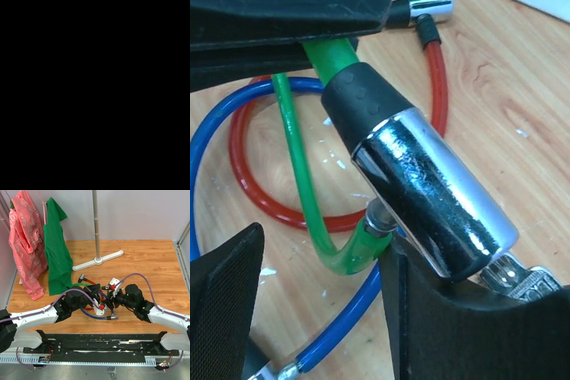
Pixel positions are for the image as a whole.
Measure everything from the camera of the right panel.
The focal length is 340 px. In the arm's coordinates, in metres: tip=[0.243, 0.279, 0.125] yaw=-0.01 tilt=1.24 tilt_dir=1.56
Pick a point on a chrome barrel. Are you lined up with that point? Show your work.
Chrome barrel: at (434, 199)
Going straight down, the gripper lands at: (325, 268)
Gap right in the image ≈ 0.026 m
Gap up in the image ≈ -0.014 m, ignoring height (the point only appears above the landing spot because of the viewpoint)
Image right, in the arm's axes = (cos(yaw), sin(yaw)) = (cos(-0.01), sin(-0.01)) = (1.000, -0.010)
Image up, in the arm's axes = (-sin(yaw), cos(yaw)) = (0.010, 1.000)
Move = gap right * image right + gap up * image up = 0.026 * (1.000, -0.010) + (-0.014) * (0.010, 1.000) = (0.026, -0.014) m
New position = tip + move = (0.243, 0.279) + (0.026, -0.014) = (0.269, 0.265) m
Distance to move = sqrt(0.026^2 + (-0.014)^2) = 0.030 m
Lined up (within 0.02 m)? 0.030 >= 0.02, so no
